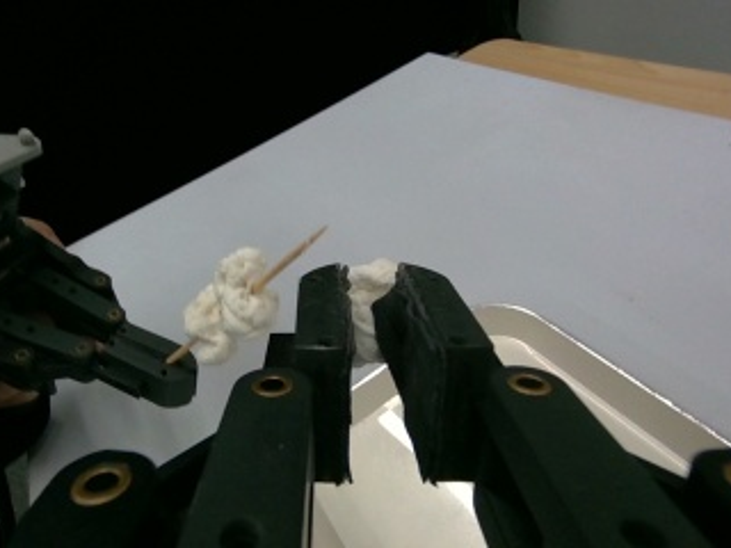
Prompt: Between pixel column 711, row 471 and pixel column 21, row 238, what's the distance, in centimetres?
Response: Best guess: 26cm.

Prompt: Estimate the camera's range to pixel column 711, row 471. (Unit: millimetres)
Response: I'd estimate 57mm.

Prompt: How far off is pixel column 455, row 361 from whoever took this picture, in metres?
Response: 0.07m.

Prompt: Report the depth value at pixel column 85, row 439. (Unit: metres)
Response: It's roughly 0.28m from the lens.

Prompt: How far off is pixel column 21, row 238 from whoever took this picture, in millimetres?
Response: Depth: 217mm.

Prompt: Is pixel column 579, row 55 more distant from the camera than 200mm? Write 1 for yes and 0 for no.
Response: 1

